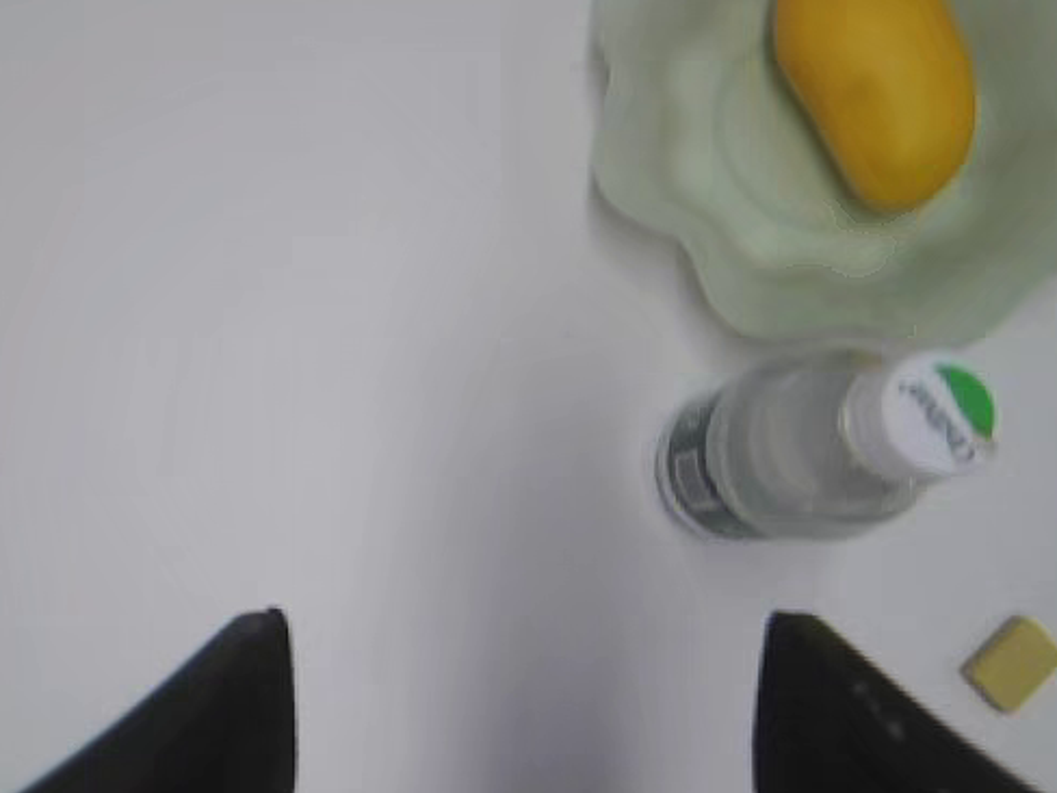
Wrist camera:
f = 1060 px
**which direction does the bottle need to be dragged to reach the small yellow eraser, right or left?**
Right.

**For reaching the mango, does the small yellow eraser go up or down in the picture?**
Up.

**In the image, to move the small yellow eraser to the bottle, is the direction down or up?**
Up.

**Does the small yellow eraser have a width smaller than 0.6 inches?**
No.

